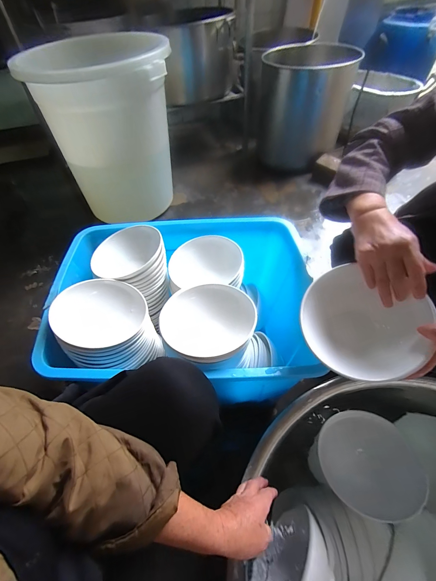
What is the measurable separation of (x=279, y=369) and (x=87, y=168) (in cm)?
106.3

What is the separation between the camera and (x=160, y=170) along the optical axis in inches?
44.94

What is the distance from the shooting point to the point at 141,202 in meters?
1.265

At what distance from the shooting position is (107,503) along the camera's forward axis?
0.861ft

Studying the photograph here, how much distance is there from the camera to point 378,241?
445 millimetres

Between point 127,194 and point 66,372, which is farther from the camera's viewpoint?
point 127,194

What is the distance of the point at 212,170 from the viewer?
161.9 centimetres

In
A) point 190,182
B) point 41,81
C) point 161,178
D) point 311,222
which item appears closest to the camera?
point 41,81

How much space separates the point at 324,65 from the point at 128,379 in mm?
1478

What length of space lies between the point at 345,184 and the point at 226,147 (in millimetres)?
1461

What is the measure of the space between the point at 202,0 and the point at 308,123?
1015 millimetres

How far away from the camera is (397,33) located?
178.3cm

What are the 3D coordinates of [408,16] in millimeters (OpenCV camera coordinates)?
(1046, -1509, 1762)

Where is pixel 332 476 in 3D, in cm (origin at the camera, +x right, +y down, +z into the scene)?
(22.4, 37.3, 52.5)

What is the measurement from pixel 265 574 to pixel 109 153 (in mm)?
1264

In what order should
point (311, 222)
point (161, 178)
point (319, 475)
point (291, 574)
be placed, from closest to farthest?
point (291, 574) → point (319, 475) → point (161, 178) → point (311, 222)

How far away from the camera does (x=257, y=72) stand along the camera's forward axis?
1.498 metres

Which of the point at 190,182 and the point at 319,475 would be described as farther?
the point at 190,182

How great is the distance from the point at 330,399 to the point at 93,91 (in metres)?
1.111

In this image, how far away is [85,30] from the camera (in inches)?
48.23

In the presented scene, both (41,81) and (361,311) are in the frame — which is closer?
(361,311)

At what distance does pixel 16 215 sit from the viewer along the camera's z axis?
1.531 m

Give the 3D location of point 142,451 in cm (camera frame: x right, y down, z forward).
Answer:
(-9.6, 20.4, 31.9)
